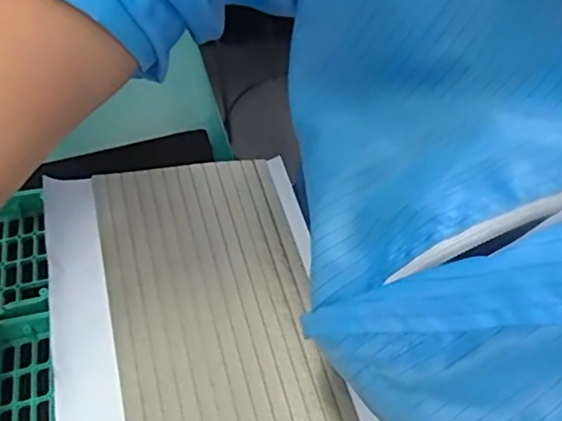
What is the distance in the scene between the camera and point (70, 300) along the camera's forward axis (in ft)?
0.99

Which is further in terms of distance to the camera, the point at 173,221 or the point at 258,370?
the point at 173,221

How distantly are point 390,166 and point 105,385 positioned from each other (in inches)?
6.36

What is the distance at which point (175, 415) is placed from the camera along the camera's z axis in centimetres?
27.8

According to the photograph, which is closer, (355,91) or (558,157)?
(558,157)

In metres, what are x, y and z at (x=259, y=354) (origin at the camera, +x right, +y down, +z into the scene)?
(-0.010, 0.071, 0.305)

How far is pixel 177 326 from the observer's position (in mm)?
308

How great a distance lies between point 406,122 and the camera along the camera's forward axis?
0.25 metres

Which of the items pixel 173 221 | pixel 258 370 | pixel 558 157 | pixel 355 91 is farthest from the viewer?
pixel 173 221

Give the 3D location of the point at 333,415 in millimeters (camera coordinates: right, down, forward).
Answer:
(26, 98, 295)

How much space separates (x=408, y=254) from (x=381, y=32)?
0.335 ft

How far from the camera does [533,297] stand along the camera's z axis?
0.509 ft

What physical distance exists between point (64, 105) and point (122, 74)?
0.113 feet

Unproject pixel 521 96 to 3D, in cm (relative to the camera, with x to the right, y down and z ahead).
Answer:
(8.8, -4.2, 21.2)

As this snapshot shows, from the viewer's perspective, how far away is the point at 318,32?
10.87 inches

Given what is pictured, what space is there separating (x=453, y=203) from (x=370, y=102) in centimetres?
7.6

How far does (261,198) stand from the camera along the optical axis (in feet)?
1.22

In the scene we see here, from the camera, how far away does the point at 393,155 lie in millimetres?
244

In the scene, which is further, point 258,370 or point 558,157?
point 258,370

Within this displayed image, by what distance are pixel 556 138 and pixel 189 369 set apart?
195 millimetres

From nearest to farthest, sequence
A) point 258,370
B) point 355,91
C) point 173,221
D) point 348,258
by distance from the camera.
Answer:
point 348,258 → point 355,91 → point 258,370 → point 173,221

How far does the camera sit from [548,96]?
20.3cm
